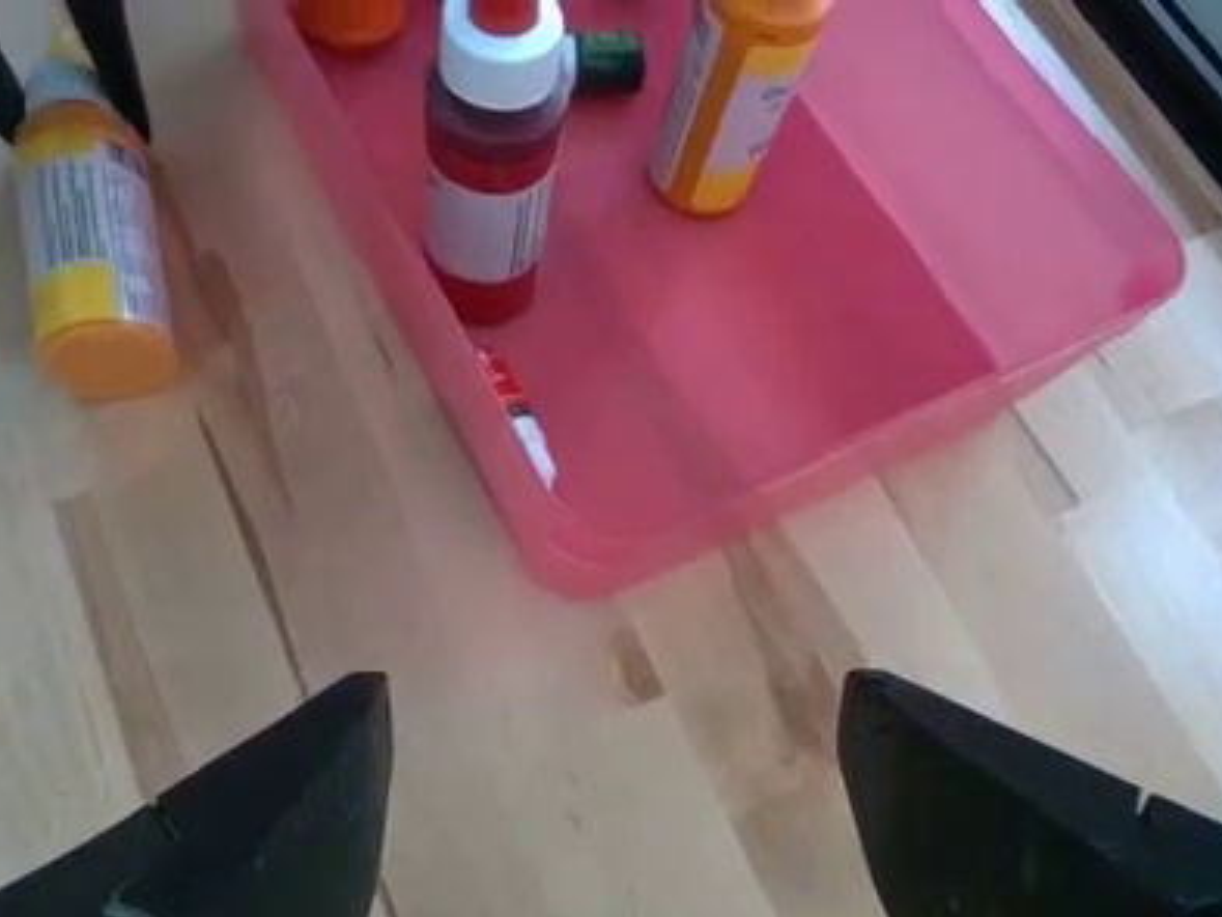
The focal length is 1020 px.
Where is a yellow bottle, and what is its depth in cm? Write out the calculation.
Position in the image: (750, 45)
Edge pixels: (680, 78), (782, 116)
Size in the image = sqrt((782 - 680)^2 + (116 - 78)^2) = 109 px
Real size ≈ 3.1 cm
Distance = focal length * real size / size in the image = 1020 * 3.1 / 109 = 29.0 cm
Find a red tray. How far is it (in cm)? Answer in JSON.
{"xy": [750, 352], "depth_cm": 31.1}
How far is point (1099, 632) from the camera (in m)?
0.289
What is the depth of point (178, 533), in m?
0.270
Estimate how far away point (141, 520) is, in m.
0.270
